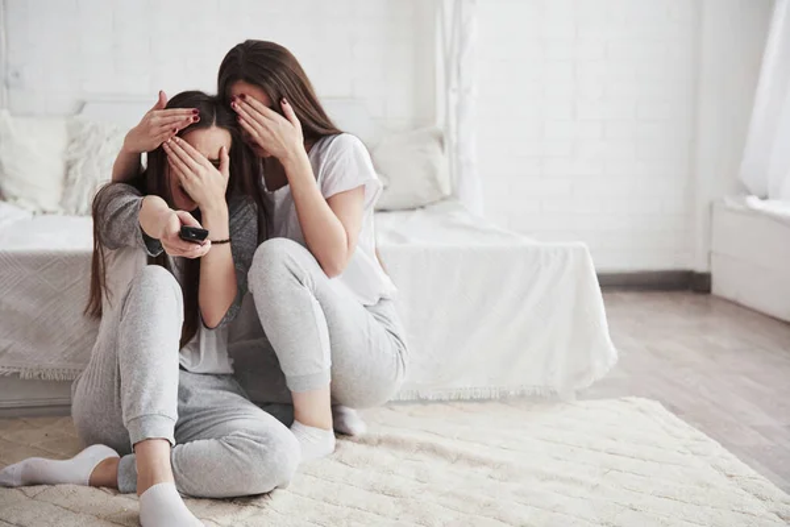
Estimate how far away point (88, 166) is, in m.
3.711
